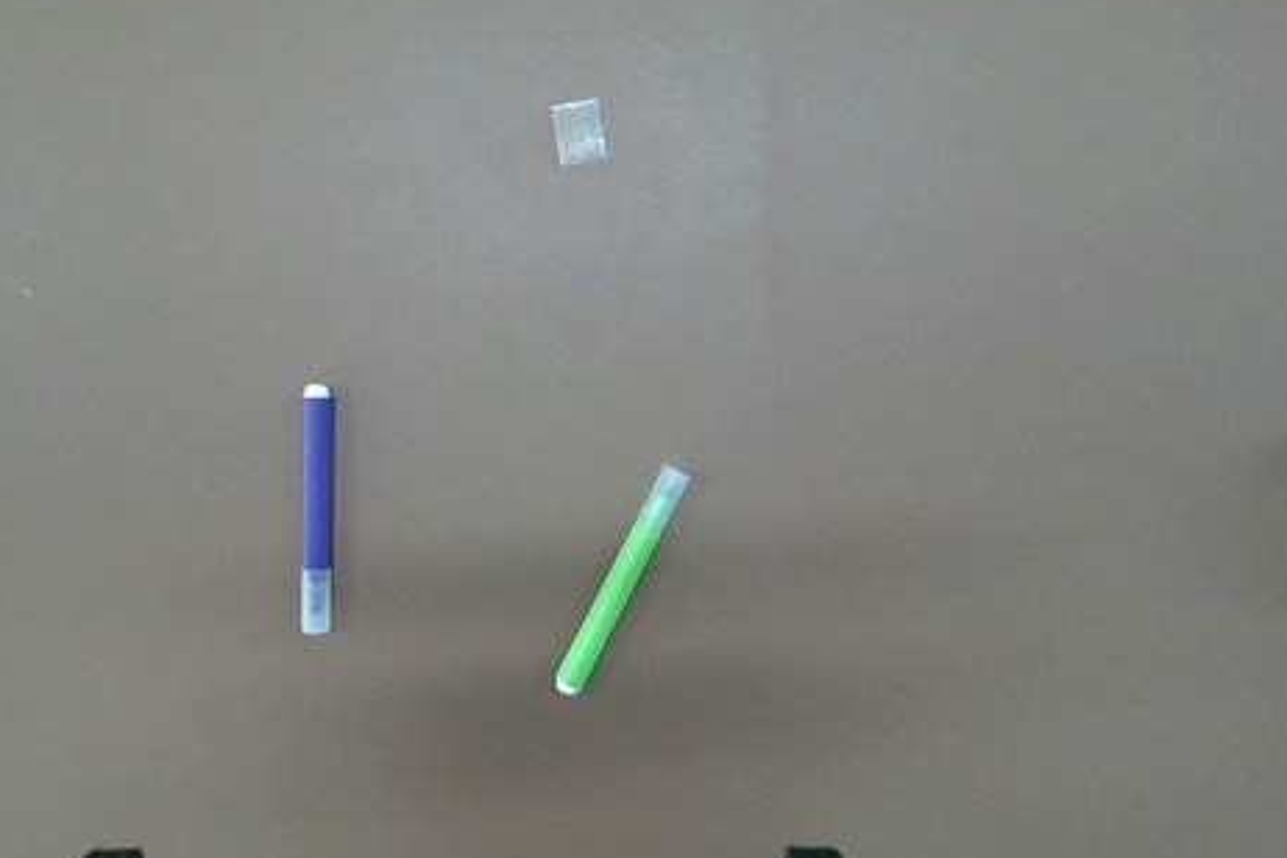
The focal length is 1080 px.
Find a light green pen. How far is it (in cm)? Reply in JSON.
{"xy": [647, 530], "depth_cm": 55.9}
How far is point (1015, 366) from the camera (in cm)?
54.0
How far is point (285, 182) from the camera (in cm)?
55.4
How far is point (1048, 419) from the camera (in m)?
0.542
